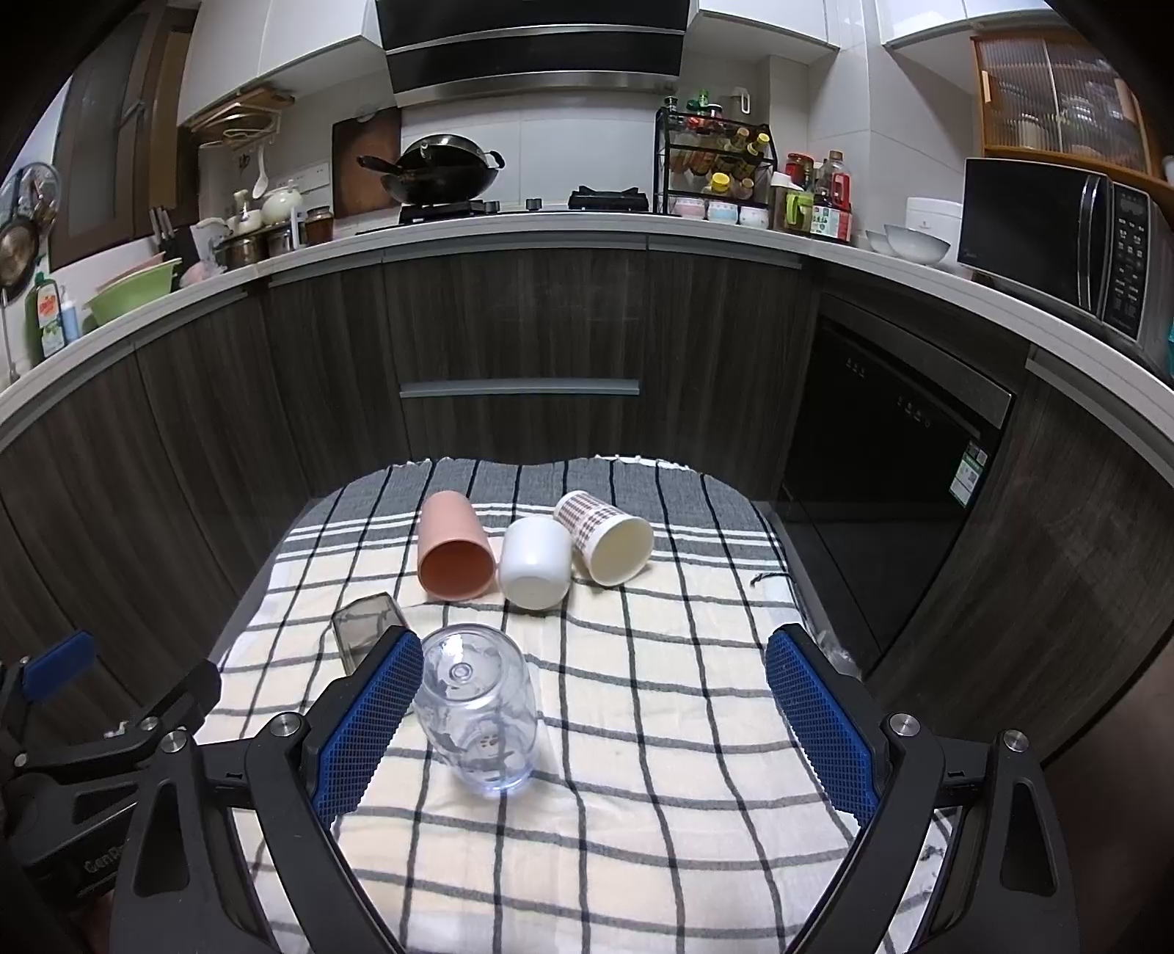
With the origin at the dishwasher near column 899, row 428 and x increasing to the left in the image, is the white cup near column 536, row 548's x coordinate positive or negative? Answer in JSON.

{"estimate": "positive"}

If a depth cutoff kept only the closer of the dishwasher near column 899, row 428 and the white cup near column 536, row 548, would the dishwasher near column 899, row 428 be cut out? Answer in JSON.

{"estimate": "yes"}

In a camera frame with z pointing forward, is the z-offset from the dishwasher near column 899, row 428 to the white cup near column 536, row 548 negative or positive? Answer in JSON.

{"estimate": "negative"}

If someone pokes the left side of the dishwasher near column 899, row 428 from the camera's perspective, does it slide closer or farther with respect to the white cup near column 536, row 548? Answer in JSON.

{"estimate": "farther"}

